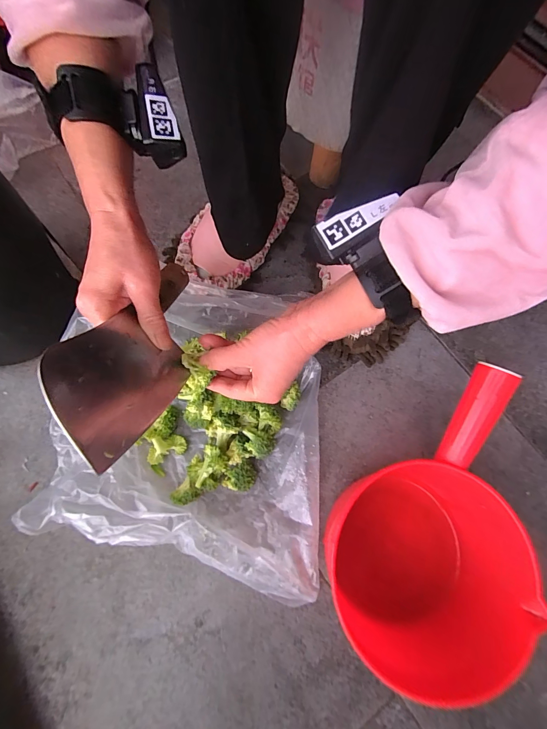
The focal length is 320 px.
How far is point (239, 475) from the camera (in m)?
0.36
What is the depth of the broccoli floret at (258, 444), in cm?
37.7
